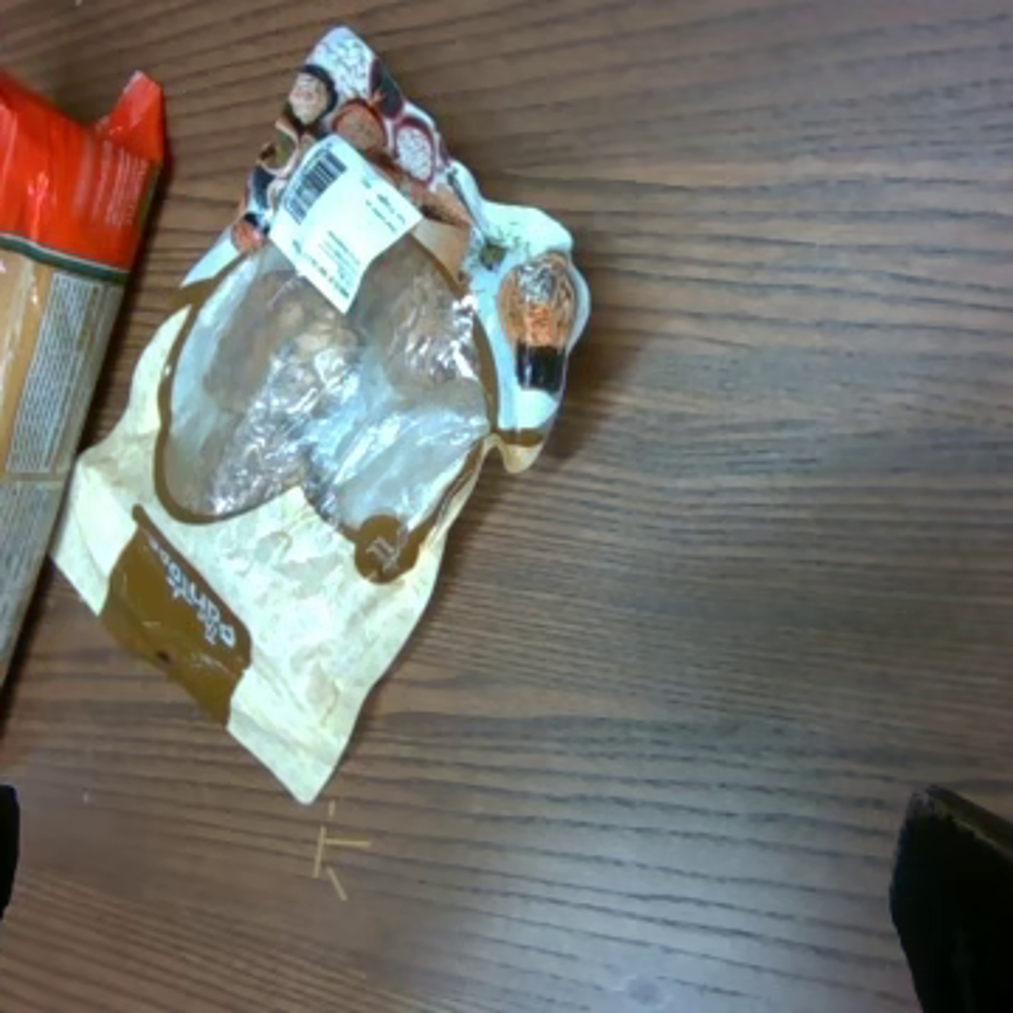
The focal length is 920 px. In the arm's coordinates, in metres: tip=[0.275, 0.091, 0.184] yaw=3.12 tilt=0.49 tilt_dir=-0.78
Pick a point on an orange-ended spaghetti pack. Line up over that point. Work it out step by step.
Orange-ended spaghetti pack: at (46, 181)
Going straight down, the gripper lands at: (685, 562)
Offset right in the picture ≈ -0.204 m
Offset up in the picture ≈ 0.120 m
Picture right, in the arm's axes = (cos(yaw), sin(yaw)) = (cos(3.12), sin(3.12)) = (-1.000, 0.022)
Picture up, in the arm's axes = (-sin(yaw), cos(yaw)) = (-0.022, -1.000)
Move = offset right × picture right + offset up × picture up = -0.204 × (-1.000, 0.022) + 0.120 × (-0.022, -1.000) = (0.201, -0.124) m
New position = tip + move = (0.275, 0.091) + (0.201, -0.124) = (0.476, -0.033) m
Length of the move = √(0.201² + (-0.124)²) = 0.236 m
Lined up before the move (within 0.02 m)? 0.236 ≥ 0.02, so no
